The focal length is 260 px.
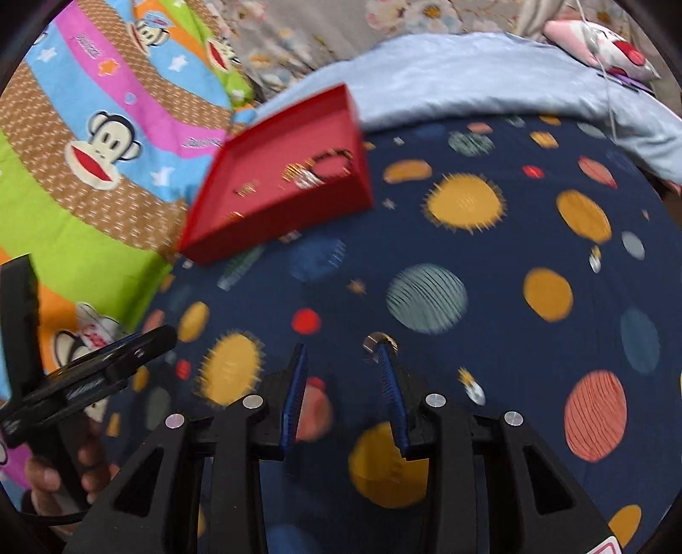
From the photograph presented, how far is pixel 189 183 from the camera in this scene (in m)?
0.419

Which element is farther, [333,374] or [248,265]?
[248,265]

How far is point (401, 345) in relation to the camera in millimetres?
152

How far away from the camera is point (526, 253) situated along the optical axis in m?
0.147

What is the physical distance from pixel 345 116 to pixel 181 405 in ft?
1.386

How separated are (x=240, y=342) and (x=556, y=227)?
270 millimetres

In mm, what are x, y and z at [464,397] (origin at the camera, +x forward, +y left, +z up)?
(119, -63, -58)

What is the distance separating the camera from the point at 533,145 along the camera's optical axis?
209 millimetres

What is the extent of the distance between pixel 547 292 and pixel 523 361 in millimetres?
48

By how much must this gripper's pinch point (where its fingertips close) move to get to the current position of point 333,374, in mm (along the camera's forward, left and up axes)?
(30, 7, -18)

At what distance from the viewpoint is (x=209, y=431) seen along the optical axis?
0.067 meters

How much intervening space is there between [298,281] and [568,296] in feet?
0.666

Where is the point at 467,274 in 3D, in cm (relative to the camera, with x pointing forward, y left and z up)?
(15.9, -8.1, 0.8)

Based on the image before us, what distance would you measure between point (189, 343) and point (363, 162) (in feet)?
0.871

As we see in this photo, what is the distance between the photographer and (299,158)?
332 mm

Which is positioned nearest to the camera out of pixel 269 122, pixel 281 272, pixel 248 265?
pixel 281 272

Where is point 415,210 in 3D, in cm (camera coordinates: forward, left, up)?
(21.3, -6.2, 6.5)

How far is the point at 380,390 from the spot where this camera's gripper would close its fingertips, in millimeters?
32

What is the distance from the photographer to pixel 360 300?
0.182 meters

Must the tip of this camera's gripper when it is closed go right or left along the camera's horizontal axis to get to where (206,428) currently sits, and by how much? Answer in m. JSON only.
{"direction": "left", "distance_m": 0.045}

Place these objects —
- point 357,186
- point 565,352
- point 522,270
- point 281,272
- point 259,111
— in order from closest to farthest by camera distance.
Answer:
point 565,352 → point 522,270 → point 357,186 → point 281,272 → point 259,111

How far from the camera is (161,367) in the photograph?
0.233 meters

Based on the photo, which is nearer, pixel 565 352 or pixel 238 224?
pixel 565 352

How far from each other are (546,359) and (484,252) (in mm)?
84

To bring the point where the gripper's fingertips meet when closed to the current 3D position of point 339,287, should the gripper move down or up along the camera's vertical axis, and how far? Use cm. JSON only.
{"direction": "up", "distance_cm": 3.6}

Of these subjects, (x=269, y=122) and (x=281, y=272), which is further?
(x=269, y=122)

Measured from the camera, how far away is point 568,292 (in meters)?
0.119
